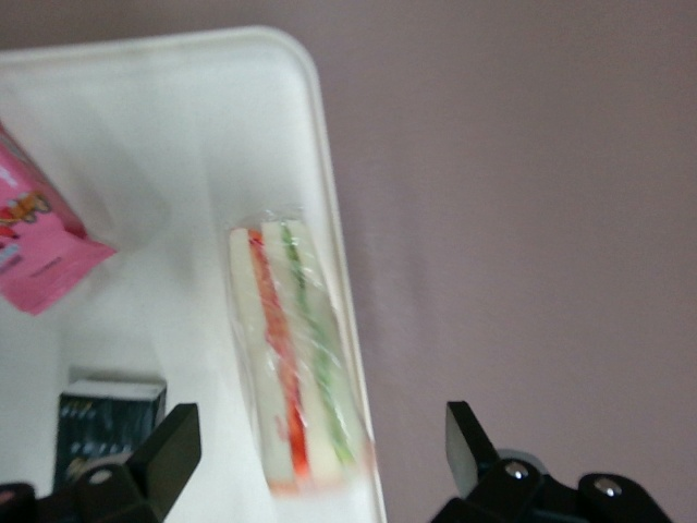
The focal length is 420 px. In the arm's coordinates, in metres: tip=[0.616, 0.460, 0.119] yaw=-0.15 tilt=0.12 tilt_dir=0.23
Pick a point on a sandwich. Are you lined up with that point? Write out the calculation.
Sandwich: at (292, 361)
Spot straight below the gripper: (320, 349)
Gap right in the picture ≈ -0.016 m
Gap up in the picture ≈ -0.004 m
Picture right, in the arm's axes = (cos(yaw), sin(yaw)) = (cos(-0.15), sin(-0.15)) = (0.989, -0.149)
Picture up, in the arm's axes = (-sin(yaw), cos(yaw)) = (0.149, 0.989)
Move = gap right * picture right + gap up * picture up = -0.016 * (0.989, -0.149) + (-0.004) * (0.149, 0.989) = (-0.016, -0.002) m
New position = tip + move = (0.616, 0.460) + (-0.016, -0.002) = (0.600, 0.458) m
Length of the move = sqrt((-0.016)^2 + (-0.002)^2) = 0.016 m
Lined up (within 0.02 m)? 0.016 < 0.02, so yes
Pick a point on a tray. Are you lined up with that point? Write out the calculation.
Tray: at (197, 65)
Spot straight below the gripper: (320, 349)
Gap right in the picture ≈ -0.067 m
Gap up in the picture ≈ 0.165 m
Picture right, in the arm's axes = (cos(yaw), sin(yaw)) = (cos(-0.15), sin(-0.15)) = (0.989, -0.149)
Picture up, in the arm's axes = (-sin(yaw), cos(yaw)) = (0.149, 0.989)
Move = gap right * picture right + gap up * picture up = -0.067 * (0.989, -0.149) + 0.165 * (0.149, 0.989) = (-0.042, 0.173) m
New position = tip + move = (0.616, 0.460) + (-0.042, 0.173) = (0.574, 0.633) m
Length of the move = sqrt((-0.042)^2 + 0.173^2) = 0.178 m
Lined up (within 0.02 m)? 0.178 >= 0.02, so no
